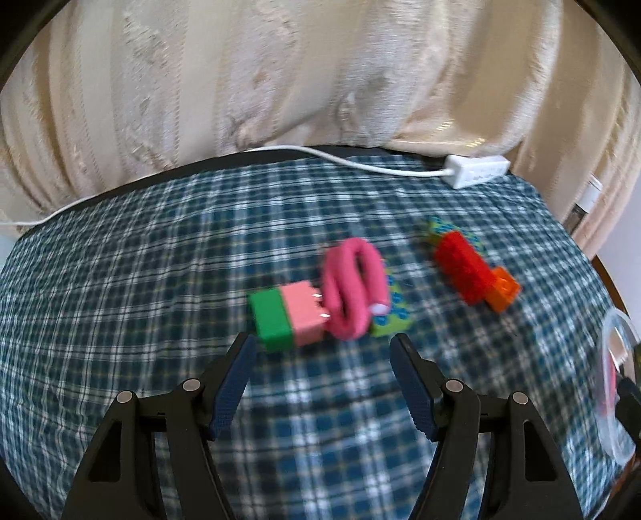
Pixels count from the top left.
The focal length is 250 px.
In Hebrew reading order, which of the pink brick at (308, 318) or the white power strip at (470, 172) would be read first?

The white power strip.

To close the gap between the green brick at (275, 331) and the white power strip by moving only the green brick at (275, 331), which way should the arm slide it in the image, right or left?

Right.

